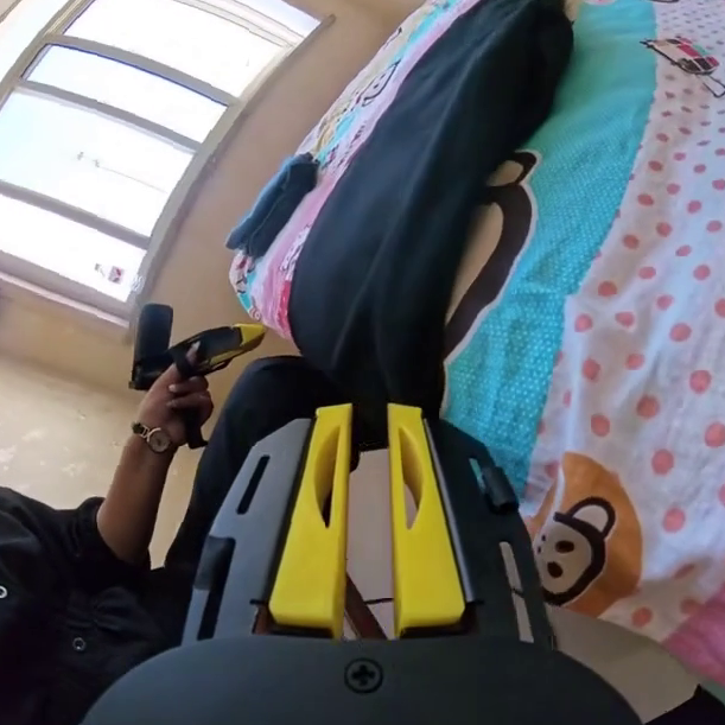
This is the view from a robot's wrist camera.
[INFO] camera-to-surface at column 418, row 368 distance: 19 cm
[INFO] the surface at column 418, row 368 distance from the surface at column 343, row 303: 11 cm
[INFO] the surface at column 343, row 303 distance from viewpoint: 28 cm
